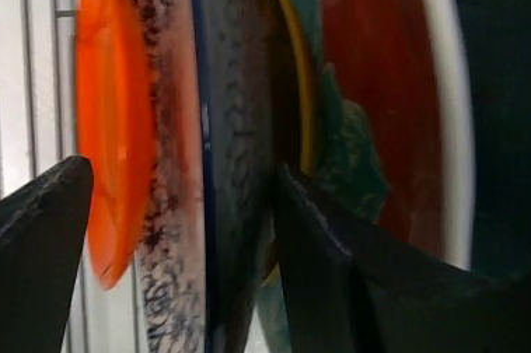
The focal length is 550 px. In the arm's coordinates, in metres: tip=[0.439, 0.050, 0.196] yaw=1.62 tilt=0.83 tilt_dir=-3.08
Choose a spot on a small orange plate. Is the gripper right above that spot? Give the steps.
Small orange plate: pixel (109, 136)
Where the gripper would land: (195, 124)
Error right in the picture ≈ -0.029 m
Error up in the picture ≈ 0.004 m
Picture right, in the arm's axes = (cos(yaw), sin(yaw)) = (cos(1.62), sin(1.62)) = (-0.049, 0.999)
Picture up, in the arm's axes = (-sin(yaw), cos(yaw)) = (-0.999, -0.049)
Move = error right · picture right + error up · picture up = -0.029 · (-0.049, 0.999) + 0.004 · (-0.999, -0.049) = (-0.003, -0.029) m
Goal = tip + move = (0.439, 0.050) + (-0.003, -0.029) = (0.436, 0.021) m
Distance to move = √((-0.003)² + (-0.029)²) = 0.029 m
Lined up (within 0.02 m)? 0.029 ≥ 0.02, so no
